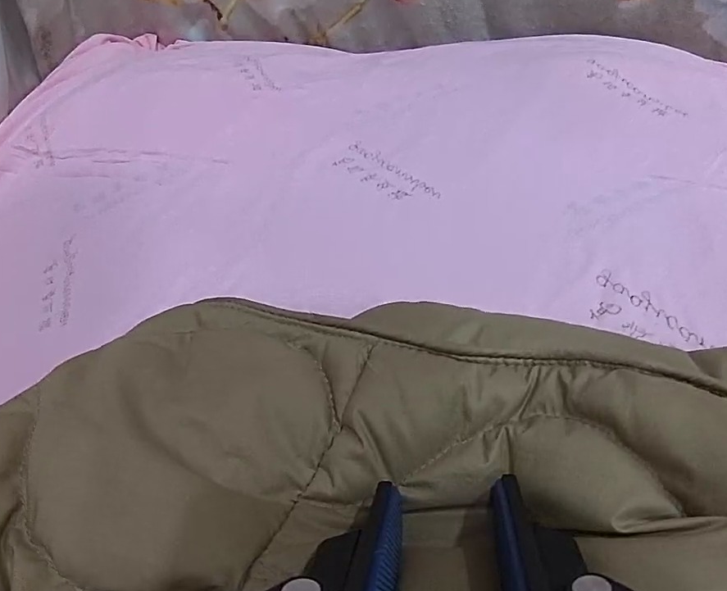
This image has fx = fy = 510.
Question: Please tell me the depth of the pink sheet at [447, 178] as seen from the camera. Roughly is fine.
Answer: 31 cm

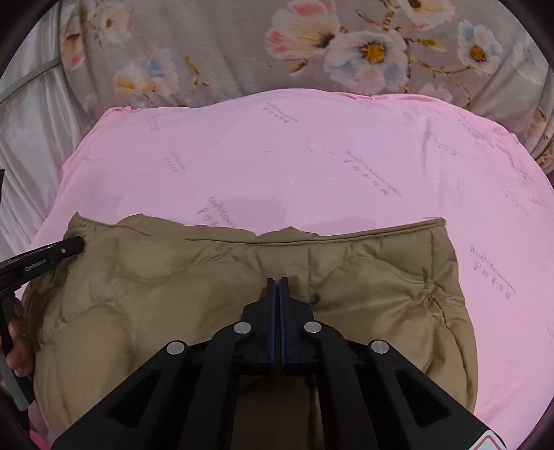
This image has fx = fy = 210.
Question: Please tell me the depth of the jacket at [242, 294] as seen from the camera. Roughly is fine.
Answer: 14 cm

